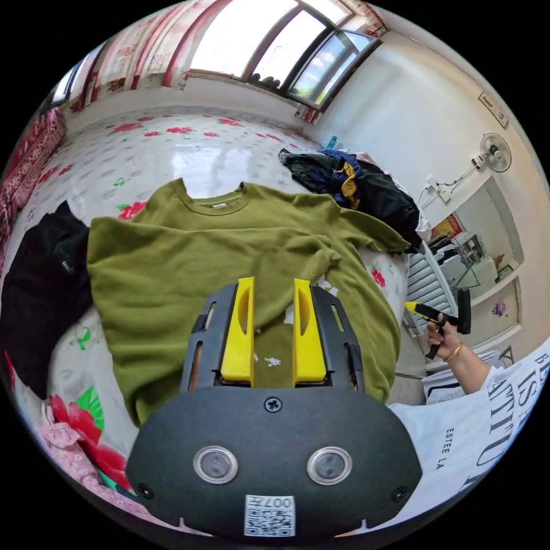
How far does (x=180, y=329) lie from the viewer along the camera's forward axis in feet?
0.799

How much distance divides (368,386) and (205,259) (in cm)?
53.6

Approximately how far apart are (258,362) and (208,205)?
0.449m

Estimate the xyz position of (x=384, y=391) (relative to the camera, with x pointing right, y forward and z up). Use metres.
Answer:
(0.330, 0.352, -0.340)

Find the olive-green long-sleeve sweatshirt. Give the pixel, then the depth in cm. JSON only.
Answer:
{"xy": [188, 268], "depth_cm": 31.2}

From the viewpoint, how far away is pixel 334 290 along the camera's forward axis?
1.533ft

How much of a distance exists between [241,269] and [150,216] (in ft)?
0.861

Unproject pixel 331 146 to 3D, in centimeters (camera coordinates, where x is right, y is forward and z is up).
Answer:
(82.6, 184.1, 199.5)

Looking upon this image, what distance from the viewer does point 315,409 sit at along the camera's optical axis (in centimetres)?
4.4

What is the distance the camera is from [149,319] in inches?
8.61

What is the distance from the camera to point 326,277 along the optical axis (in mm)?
488

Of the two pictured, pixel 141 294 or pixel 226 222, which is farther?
pixel 226 222

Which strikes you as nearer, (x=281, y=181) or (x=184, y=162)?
(x=184, y=162)

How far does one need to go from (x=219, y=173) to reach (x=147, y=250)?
476 millimetres

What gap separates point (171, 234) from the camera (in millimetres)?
312

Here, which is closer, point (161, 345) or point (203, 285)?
point (161, 345)

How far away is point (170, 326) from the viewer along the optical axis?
0.235 meters

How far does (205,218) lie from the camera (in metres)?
0.403

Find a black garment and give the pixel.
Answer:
(40, 281)
